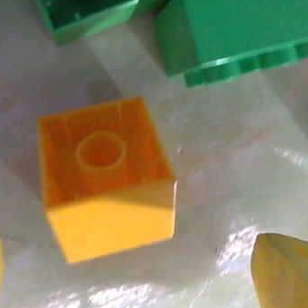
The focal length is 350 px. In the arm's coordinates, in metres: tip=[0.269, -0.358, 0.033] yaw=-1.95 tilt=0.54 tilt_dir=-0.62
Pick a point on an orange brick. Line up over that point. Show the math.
Orange brick: at (106, 177)
Where the gripper would land: (126, 228)
Offset right in the image: about -0.006 m
Offset up in the image: about 0.015 m
Image right, in the arm's axes = (cos(yaw), sin(yaw)) = (cos(-1.95), sin(-1.95)) = (-0.370, -0.929)
Image up, in the arm's axes = (-sin(yaw), cos(yaw)) = (0.929, -0.370)
Move = offset right * image right + offset up * image up = -0.006 * (-0.370, -0.929) + 0.015 * (0.929, -0.370) = (0.016, 0.000) m
New position = tip + move = (0.269, -0.358) + (0.016, 0.000) = (0.285, -0.358) m
Length of the move = sqrt(0.016^2 + 0.000^2) = 0.016 m
Lined up to begin with (within 0.02 m)? 0.016 < 0.02, so yes
